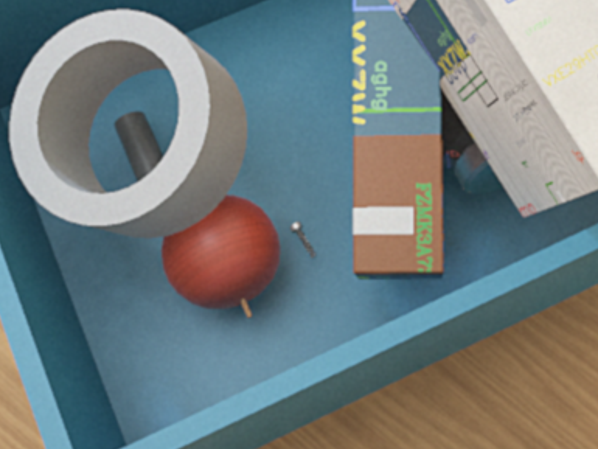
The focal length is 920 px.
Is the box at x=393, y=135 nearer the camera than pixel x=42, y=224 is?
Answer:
Yes
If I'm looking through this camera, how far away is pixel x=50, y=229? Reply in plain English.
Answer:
That's 54.5 centimeters.
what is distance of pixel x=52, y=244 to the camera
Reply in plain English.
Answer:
It's 54.2 centimeters away.
